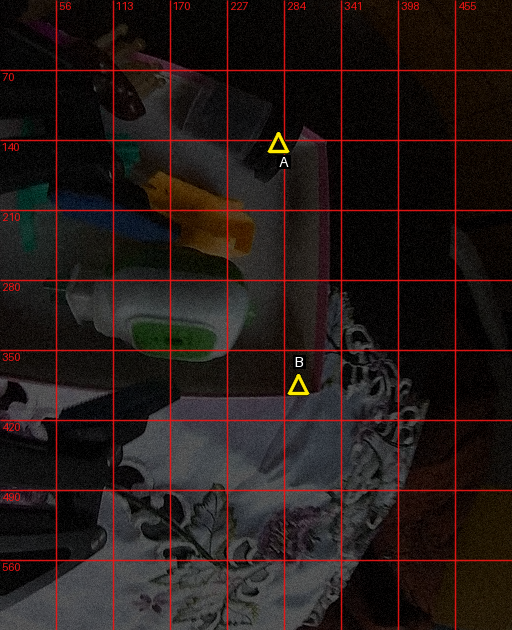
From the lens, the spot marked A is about 15.4 cm away.
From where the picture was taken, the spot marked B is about 17.7 cm away.
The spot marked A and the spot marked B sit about 14.3 cm from each other.
